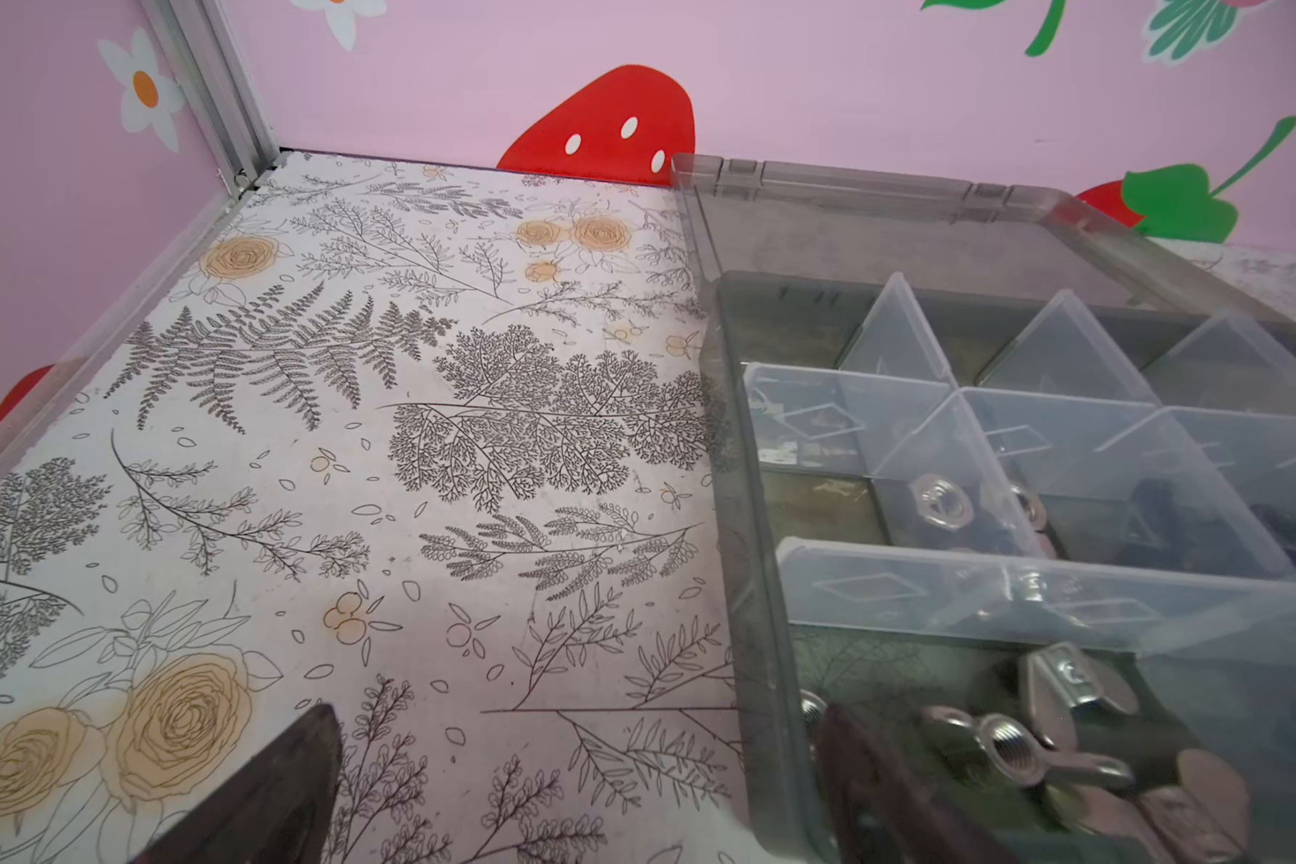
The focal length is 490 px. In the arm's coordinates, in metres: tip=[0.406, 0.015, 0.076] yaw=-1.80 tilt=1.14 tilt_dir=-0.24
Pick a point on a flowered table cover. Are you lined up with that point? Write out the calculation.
Flowered table cover: pixel (368, 498)
Spot straight below the gripper: (572, 783)
Gap right in the picture ~ -0.083 m
Gap up in the picture ~ 0.093 m
Picture right, in the arm's axes = (cos(yaw), sin(yaw)) = (cos(-1.80), sin(-1.80)) = (-0.227, -0.974)
Picture up, in the arm's axes = (-sin(yaw), cos(yaw)) = (0.974, -0.227)
Move = gap right * picture right + gap up * picture up = -0.083 * (-0.227, -0.974) + 0.093 * (0.974, -0.227) = (0.109, 0.060) m
Goal = tip + move = (0.406, 0.015) + (0.109, 0.060) = (0.515, 0.075) m
Length of the move = sqrt(0.109**2 + 0.060**2) = 0.124 m
Lined up (within 0.02 m)? 0.124 >= 0.02, so no
